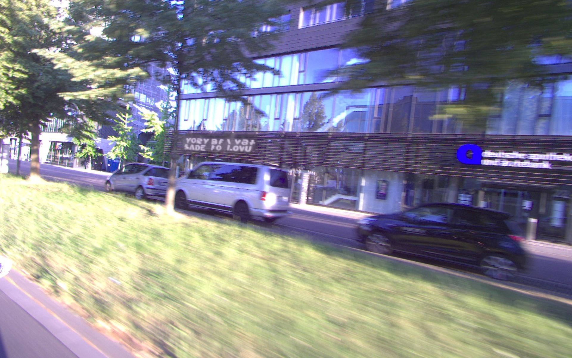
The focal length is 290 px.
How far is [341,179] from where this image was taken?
2316 cm

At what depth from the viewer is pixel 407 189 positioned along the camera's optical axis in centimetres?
1800

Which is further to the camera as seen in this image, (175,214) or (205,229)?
(175,214)

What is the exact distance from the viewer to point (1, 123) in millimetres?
18205

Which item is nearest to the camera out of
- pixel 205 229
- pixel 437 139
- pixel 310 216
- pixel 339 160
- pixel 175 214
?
pixel 205 229

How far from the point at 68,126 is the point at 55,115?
610 millimetres

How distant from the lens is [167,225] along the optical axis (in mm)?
7592

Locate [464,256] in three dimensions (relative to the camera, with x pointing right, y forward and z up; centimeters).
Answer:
(381, 634, -144)

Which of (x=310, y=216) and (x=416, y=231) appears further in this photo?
(x=310, y=216)

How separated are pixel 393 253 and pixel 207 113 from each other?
2306 cm

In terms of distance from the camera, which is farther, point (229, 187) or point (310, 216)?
point (310, 216)

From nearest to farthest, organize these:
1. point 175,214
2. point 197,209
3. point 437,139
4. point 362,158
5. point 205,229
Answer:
point 205,229 < point 175,214 < point 197,209 < point 437,139 < point 362,158

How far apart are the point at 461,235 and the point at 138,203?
33.3 feet

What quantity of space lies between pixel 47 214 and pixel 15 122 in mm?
13306

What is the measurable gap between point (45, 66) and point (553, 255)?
20124 mm

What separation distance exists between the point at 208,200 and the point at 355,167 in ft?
38.6

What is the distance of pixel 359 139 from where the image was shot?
19.4m

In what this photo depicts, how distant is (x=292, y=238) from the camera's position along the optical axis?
7314mm

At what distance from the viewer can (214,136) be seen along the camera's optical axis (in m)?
26.3

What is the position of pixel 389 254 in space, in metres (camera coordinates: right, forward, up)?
(2.69, 7.75, -1.70)

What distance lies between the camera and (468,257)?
631 centimetres

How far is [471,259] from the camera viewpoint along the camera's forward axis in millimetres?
6265

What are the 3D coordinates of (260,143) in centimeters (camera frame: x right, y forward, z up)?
(-254, 2826, 397)
